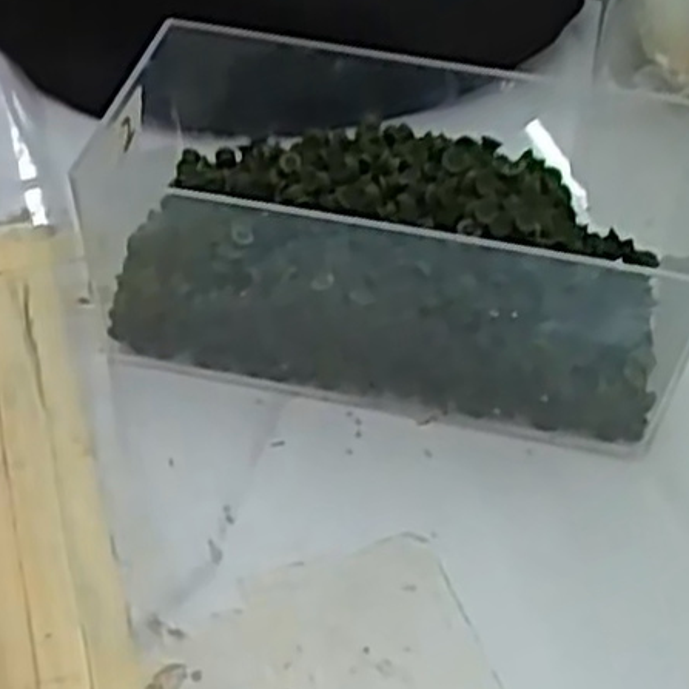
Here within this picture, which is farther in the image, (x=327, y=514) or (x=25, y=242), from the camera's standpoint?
(x=25, y=242)

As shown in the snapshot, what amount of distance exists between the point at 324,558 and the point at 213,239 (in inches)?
4.04

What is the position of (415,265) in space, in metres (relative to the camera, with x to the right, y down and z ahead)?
(0.020, -0.022, 0.323)

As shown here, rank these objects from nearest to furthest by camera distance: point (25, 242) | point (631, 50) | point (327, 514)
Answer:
1. point (327, 514)
2. point (25, 242)
3. point (631, 50)

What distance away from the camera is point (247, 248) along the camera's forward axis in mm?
346

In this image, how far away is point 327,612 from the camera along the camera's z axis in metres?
0.302

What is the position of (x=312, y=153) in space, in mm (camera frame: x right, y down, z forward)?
(-10, -60, 363)

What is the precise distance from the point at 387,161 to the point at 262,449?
9.6cm

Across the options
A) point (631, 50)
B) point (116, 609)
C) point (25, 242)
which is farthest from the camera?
point (631, 50)

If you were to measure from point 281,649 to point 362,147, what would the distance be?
15.5cm

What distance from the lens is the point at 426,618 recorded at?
302 millimetres

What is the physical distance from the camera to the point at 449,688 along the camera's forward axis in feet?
0.951

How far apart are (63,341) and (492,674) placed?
17.2cm

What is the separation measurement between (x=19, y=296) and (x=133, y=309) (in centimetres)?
5.0

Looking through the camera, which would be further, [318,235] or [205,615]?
[318,235]

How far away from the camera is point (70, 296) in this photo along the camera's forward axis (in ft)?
1.257

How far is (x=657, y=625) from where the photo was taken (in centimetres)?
30.5

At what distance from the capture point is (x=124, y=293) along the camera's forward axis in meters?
0.351

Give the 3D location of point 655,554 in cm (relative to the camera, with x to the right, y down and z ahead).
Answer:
(8.8, 5.9, 32.1)

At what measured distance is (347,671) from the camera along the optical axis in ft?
0.950

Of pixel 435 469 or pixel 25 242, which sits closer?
pixel 435 469

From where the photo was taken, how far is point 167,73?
1.244 feet

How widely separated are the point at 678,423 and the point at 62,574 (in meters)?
0.188
